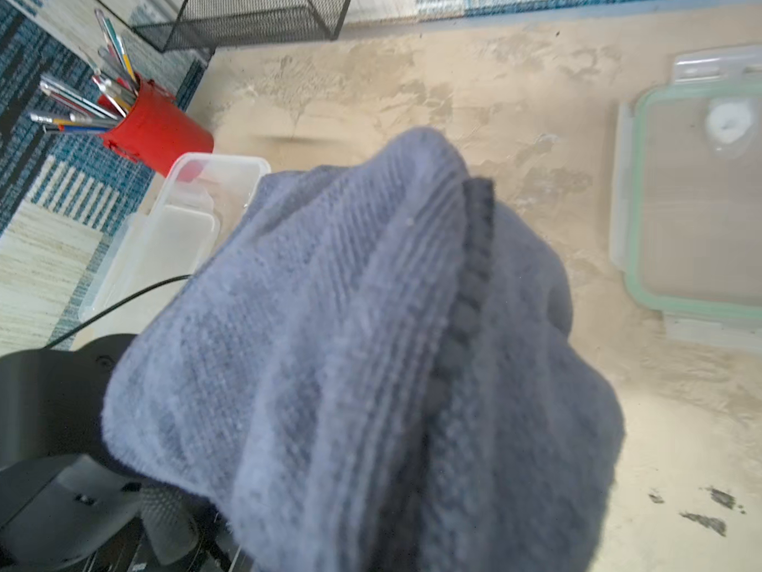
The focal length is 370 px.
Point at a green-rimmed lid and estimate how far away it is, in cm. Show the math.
Location: (743, 230)
Opposite edges: (740, 79), (748, 322)
Size in pixels = sqrt((748 - 740)^2 + (322 - 79)^2) = 243 px
Actual size ≈ 20.2 cm
Depth = focal length * actual size / size in pixels = 370 * 20.2 / 243 = 30.8 cm
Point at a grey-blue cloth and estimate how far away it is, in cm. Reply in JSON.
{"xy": [382, 462], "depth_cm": 5.1}
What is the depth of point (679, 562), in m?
0.24
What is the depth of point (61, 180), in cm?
57.0
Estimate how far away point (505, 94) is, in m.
0.41
